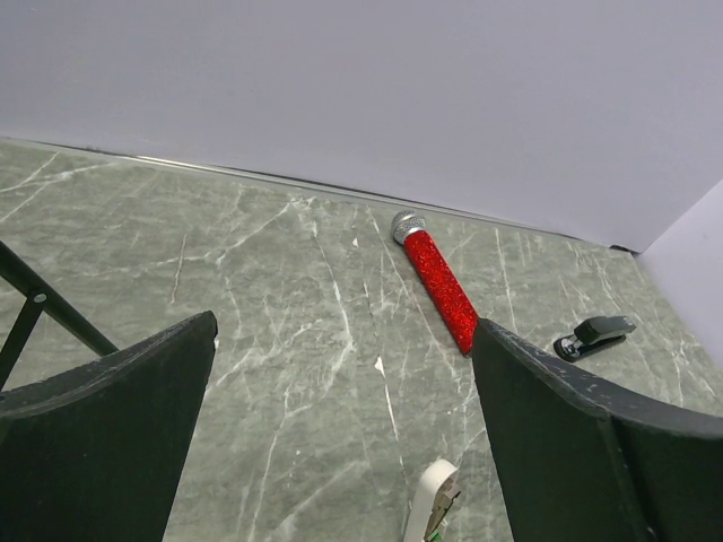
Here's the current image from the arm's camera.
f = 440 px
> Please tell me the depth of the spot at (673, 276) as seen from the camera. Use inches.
33.1
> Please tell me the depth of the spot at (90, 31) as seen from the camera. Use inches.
19.7
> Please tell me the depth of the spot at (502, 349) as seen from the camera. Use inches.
4.6
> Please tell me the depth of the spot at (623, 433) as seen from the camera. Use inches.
2.5
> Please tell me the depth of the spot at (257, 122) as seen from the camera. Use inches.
24.0
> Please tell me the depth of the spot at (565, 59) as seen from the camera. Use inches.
23.4
